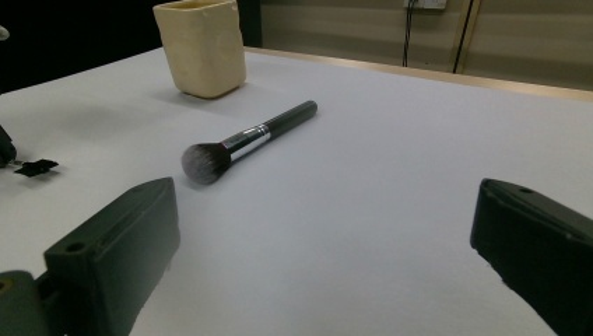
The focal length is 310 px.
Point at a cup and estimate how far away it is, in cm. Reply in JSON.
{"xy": [196, 23], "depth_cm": 34.0}
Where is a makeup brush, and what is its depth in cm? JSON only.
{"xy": [209, 158], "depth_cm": 24.7}
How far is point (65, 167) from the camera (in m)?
0.287
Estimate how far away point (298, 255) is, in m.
0.191
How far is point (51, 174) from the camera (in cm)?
27.8
